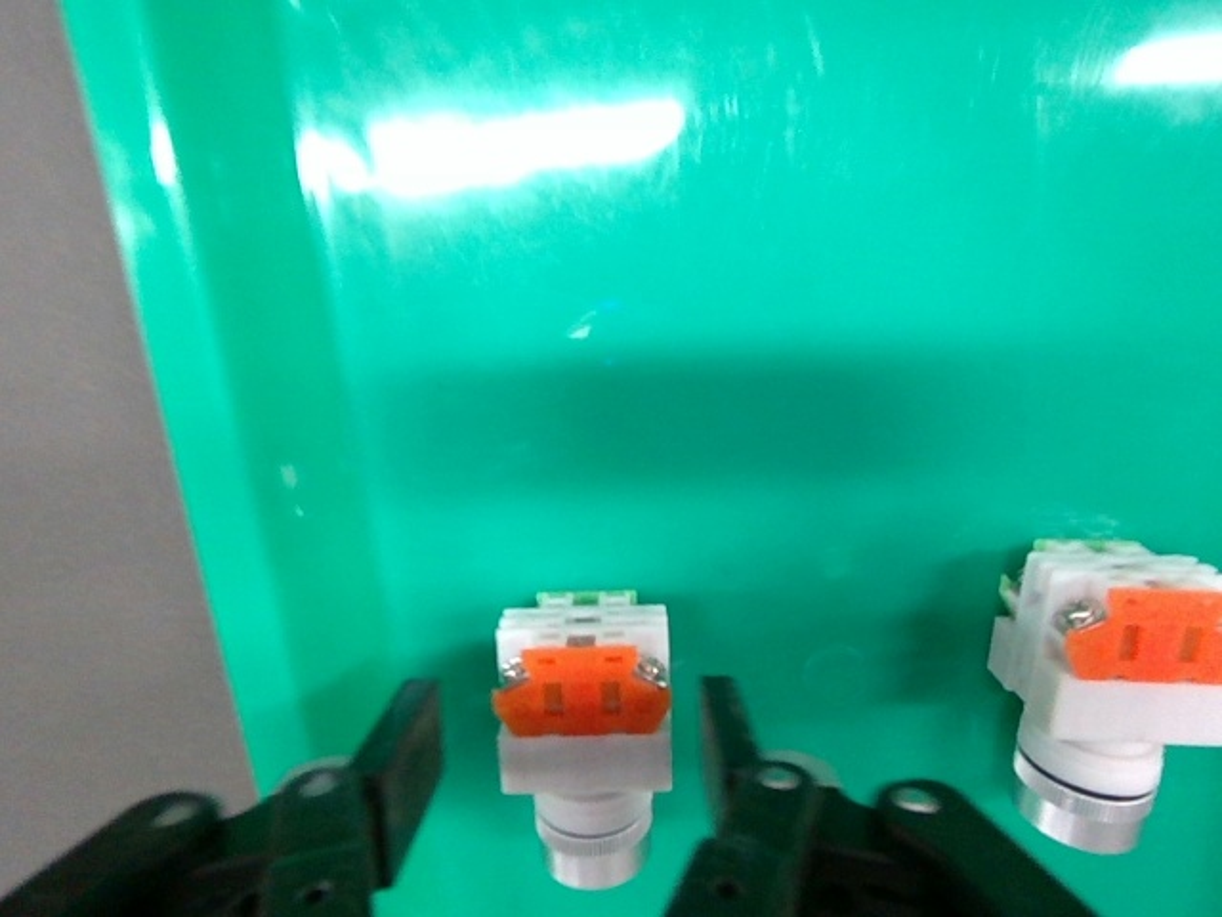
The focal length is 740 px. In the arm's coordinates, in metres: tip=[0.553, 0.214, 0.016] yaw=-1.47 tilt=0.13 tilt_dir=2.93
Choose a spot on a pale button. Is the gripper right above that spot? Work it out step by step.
Pale button: pixel (579, 736)
Where the gripper would land: (570, 746)
Error right in the image ≈ 0.004 m
Error up in the image ≈ 0.009 m
Image right, in the arm's axes = (cos(yaw), sin(yaw)) = (cos(-1.47), sin(-1.47)) = (0.101, -0.995)
Image up, in the arm's axes = (-sin(yaw), cos(yaw)) = (0.995, 0.101)
Move = error right × image right + error up × image up = 0.004 × (0.101, -0.995) + 0.009 × (0.995, 0.101) = (0.009, -0.003) m
Target = tip + move = (0.553, 0.214) + (0.009, -0.003) = (0.562, 0.211) m
Length of the move = √(0.009² + (-0.003)²) = 0.009 m
Lined up (within 0.02 m)? 0.009 < 0.02, so yes
